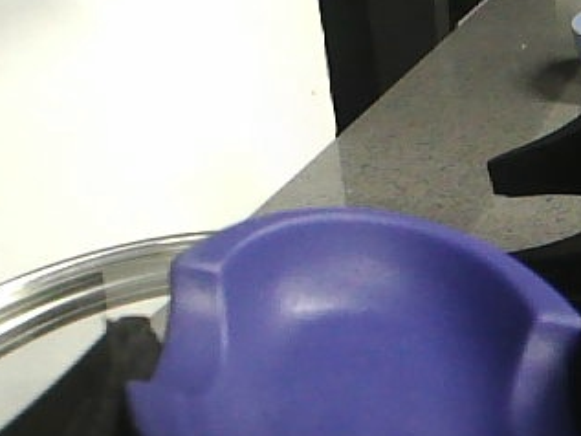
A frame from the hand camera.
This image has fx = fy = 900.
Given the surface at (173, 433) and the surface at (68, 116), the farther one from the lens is the surface at (68, 116).
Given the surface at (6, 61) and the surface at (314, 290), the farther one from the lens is the surface at (6, 61).
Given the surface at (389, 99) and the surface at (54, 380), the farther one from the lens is the surface at (389, 99).
